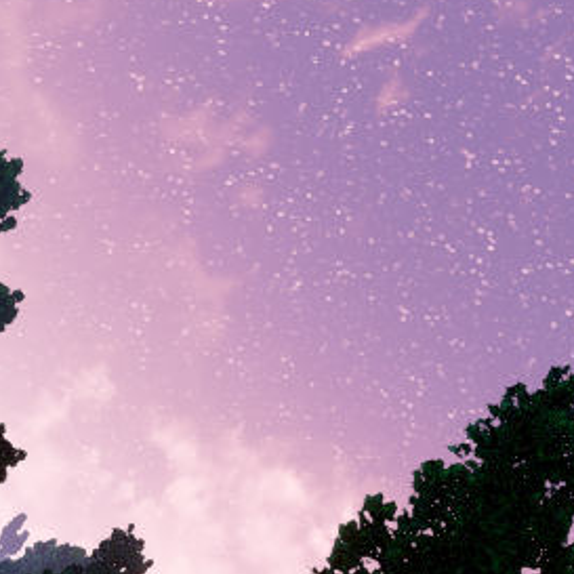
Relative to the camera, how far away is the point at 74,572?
241ft

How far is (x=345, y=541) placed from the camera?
2676 centimetres

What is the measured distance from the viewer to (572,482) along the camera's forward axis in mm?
32171

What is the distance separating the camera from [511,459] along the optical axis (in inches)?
1156

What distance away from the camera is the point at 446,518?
2523 cm
